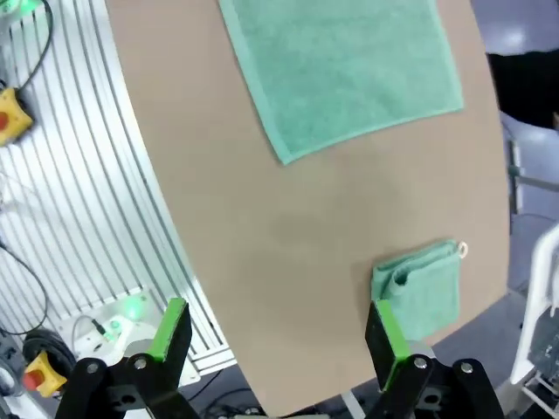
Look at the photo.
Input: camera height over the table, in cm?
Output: The lens's height over the table is 40 centimeters.
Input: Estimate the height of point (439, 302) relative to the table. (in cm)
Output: Measured up from the table, point (439, 302) is at 2 centimeters.
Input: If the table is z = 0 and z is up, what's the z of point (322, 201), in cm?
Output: Measured up from the table, point (322, 201) is at 0 centimeters.
